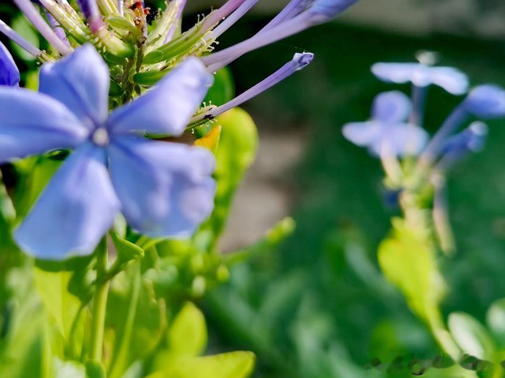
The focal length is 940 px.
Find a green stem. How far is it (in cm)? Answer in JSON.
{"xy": [100, 300], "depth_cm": 10.5}
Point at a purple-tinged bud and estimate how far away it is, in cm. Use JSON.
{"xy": [261, 86], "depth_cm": 9.8}
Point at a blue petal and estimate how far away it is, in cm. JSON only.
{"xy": [14, 124], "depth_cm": 8.3}
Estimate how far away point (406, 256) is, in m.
0.13
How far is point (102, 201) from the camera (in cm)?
8.0
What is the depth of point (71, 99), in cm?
8.4
